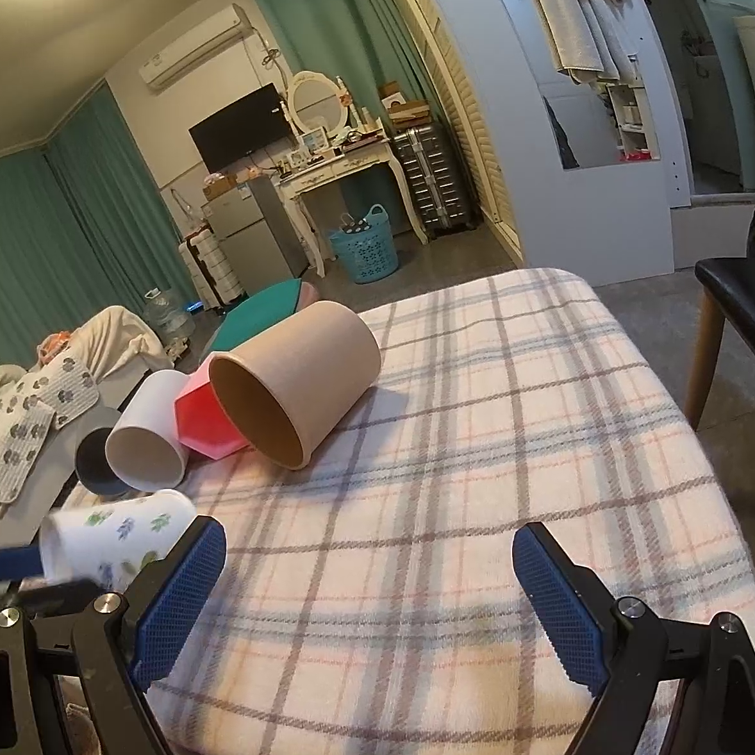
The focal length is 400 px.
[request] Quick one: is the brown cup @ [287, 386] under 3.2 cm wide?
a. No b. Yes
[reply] a.
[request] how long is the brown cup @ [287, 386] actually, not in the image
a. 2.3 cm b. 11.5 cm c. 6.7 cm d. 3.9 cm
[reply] b.
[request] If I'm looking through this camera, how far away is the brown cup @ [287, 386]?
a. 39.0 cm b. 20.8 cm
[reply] b.
